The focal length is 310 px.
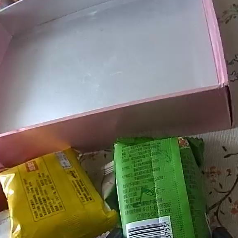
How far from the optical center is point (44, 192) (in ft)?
0.552

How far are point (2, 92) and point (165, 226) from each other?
0.257m

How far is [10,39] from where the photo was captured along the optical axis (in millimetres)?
369

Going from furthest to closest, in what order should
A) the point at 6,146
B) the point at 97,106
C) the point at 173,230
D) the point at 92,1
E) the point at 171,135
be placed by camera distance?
the point at 92,1 → the point at 97,106 → the point at 6,146 → the point at 171,135 → the point at 173,230

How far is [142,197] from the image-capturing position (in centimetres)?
12.8

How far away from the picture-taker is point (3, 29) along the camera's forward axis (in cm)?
35.8

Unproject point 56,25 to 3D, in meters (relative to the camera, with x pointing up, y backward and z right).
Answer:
(0.109, -0.344, -0.074)

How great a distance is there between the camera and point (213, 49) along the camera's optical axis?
221 millimetres

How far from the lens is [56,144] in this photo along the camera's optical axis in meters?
0.214

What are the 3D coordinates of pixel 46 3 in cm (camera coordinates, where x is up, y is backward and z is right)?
(13.6, -33.6, -8.7)

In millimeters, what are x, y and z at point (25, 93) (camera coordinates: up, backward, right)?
(27, -299, -95)

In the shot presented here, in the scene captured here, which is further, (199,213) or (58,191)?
(58,191)

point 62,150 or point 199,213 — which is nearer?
point 199,213

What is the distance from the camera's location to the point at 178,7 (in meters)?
0.280

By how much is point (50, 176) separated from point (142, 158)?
0.068 meters

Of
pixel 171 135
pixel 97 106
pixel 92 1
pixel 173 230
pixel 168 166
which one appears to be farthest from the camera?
pixel 92 1

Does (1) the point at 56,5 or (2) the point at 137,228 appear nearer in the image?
(2) the point at 137,228

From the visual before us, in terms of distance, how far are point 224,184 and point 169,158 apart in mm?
58

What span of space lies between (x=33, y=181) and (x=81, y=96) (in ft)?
0.340

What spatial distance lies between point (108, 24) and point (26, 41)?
0.108m

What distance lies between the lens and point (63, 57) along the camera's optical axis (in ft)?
0.997

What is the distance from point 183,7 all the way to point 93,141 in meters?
0.161

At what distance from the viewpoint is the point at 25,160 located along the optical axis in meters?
0.236
